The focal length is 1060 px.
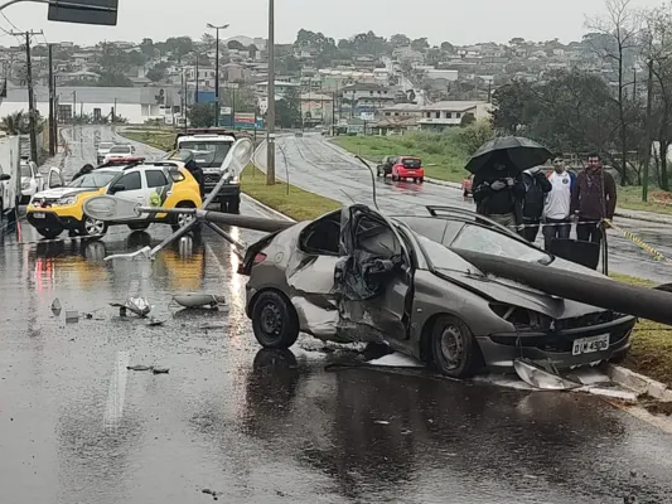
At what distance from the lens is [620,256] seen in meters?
22.2

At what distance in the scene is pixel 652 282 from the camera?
16.5 metres

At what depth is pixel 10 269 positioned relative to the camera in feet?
63.9

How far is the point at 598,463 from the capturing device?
7243 millimetres

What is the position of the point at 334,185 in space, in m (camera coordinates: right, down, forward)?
(-0.07, -3.33, 53.48)

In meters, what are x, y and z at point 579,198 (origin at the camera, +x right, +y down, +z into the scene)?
(3.50, -0.77, 15.43)

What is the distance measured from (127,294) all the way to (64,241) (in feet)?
33.0

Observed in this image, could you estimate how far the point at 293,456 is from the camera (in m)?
7.33

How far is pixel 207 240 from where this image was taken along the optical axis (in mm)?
25893

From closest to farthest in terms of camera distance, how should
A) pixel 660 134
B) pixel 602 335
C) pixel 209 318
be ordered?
pixel 602 335
pixel 209 318
pixel 660 134

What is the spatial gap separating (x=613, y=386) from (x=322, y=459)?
3.47m

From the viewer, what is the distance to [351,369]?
1038cm

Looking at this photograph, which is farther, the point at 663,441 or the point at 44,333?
the point at 44,333

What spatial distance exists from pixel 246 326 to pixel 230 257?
28.5 feet

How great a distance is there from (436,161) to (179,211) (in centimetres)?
6462

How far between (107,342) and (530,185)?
6.90 meters

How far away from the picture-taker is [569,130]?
172 feet

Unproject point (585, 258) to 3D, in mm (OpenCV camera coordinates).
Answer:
(3421, 95, 14715)

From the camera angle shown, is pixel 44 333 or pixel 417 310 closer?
pixel 417 310

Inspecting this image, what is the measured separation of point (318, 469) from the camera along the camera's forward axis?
23.1 feet

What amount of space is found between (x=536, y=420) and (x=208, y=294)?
7808 mm

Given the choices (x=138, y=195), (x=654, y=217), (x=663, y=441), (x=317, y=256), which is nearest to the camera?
(x=663, y=441)

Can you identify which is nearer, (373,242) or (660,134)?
(373,242)
